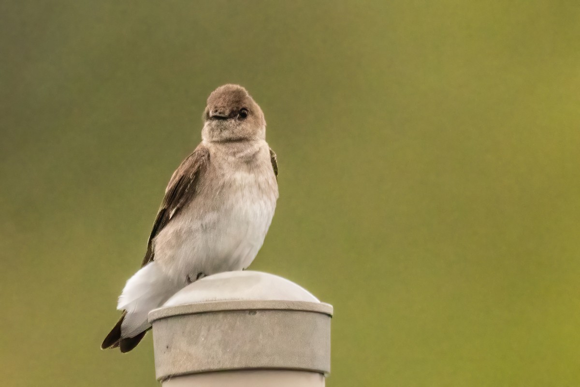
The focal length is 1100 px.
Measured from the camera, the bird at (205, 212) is 48.5 centimeters away.
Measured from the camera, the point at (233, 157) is 49.5 centimeters away.
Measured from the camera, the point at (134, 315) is 47.8 centimeters away.
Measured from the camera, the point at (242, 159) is 49.4 centimeters away.
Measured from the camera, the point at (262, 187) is 49.1 centimeters away.
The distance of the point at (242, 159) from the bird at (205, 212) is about 3.0 centimeters.
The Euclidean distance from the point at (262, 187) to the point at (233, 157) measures 1.9 centimeters.
